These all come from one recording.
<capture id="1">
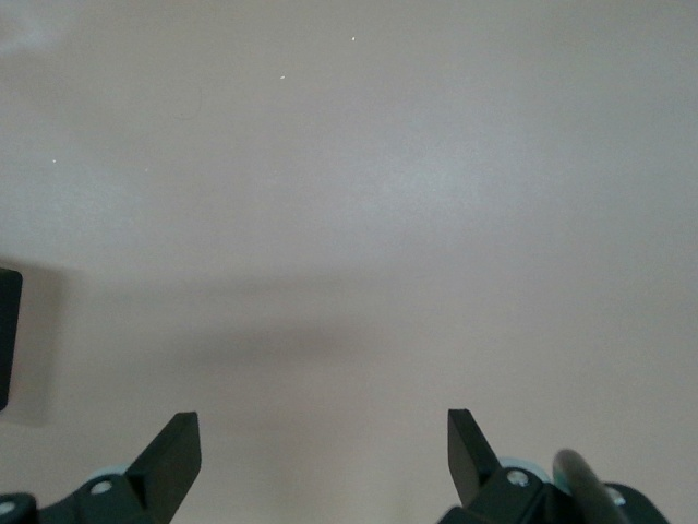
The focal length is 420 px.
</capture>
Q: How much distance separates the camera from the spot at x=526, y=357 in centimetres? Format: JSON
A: {"value_cm": 63}
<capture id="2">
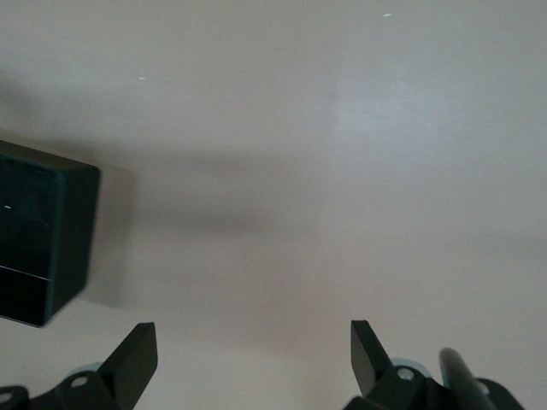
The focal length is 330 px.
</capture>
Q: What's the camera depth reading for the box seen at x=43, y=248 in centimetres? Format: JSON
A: {"value_cm": 54}
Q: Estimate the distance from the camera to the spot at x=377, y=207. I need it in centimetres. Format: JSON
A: {"value_cm": 50}
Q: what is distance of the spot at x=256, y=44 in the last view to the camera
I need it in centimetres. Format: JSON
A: {"value_cm": 47}
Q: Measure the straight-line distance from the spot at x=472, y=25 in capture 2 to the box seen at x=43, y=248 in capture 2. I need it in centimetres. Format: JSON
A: {"value_cm": 73}
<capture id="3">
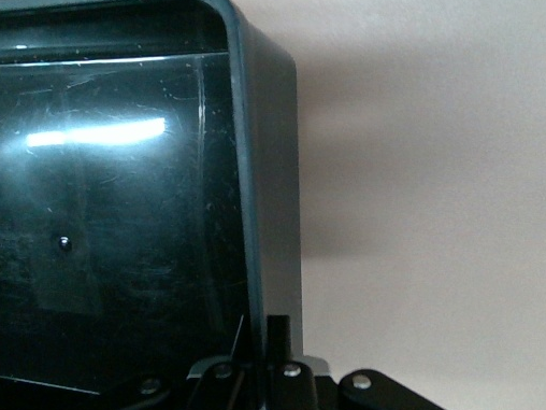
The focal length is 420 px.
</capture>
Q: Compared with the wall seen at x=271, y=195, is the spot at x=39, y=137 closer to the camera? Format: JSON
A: {"value": false}
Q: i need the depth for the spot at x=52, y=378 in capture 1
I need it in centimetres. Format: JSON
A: {"value_cm": 66}
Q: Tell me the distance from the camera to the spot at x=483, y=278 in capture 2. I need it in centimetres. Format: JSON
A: {"value_cm": 51}
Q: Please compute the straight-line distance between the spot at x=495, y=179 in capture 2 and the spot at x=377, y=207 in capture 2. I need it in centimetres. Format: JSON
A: {"value_cm": 17}
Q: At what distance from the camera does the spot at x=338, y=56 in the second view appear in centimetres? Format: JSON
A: {"value_cm": 46}
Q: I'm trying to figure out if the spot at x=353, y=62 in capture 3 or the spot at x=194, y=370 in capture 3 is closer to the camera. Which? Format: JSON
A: {"value": "spot at x=194, y=370 in capture 3"}
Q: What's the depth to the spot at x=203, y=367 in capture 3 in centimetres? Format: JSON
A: {"value_cm": 13}
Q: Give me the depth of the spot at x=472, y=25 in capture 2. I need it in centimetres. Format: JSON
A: {"value_cm": 44}
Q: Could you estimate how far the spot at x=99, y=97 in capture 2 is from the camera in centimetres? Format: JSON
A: {"value_cm": 50}
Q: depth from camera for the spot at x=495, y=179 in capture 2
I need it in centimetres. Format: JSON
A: {"value_cm": 47}
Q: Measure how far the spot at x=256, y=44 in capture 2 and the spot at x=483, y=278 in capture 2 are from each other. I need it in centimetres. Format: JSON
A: {"value_cm": 49}
